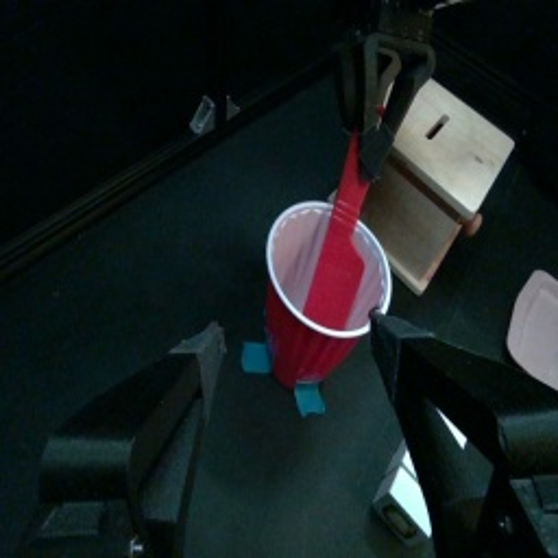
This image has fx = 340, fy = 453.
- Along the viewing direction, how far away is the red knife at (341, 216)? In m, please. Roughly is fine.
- 0.28 m
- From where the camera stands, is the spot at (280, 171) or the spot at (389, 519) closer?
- the spot at (389, 519)
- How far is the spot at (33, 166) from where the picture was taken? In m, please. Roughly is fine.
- 0.31 m
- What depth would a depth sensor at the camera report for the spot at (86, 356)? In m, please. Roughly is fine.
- 0.30 m
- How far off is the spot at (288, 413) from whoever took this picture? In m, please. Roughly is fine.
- 0.31 m
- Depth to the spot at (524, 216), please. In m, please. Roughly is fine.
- 0.51 m
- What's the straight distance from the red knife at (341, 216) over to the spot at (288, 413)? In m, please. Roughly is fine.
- 0.14 m
